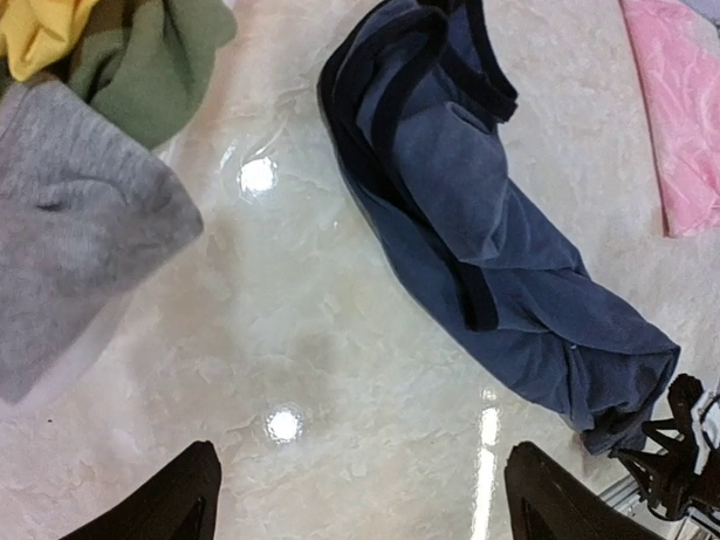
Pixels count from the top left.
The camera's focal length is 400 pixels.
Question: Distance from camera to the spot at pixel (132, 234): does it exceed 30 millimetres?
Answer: Yes

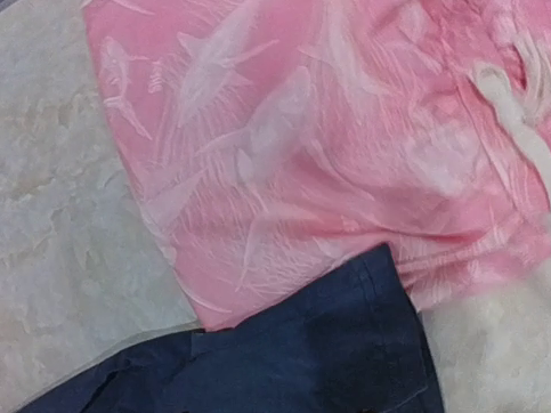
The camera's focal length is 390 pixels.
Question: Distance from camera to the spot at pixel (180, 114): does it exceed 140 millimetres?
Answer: Yes

